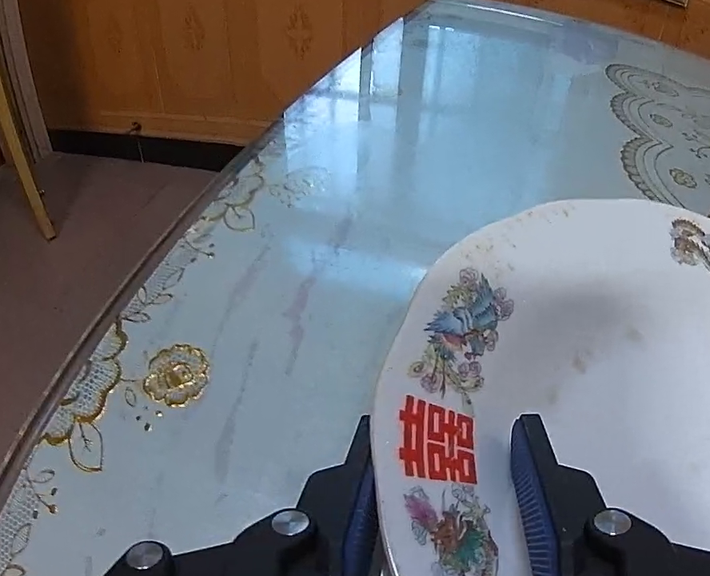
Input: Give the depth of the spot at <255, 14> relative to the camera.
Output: 1302 millimetres
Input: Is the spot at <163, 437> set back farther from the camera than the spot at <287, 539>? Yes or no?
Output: yes
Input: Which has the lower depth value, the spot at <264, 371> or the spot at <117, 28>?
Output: the spot at <264, 371>
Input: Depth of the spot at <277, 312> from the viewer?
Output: 189 millimetres
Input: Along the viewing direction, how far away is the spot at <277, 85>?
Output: 1451 millimetres
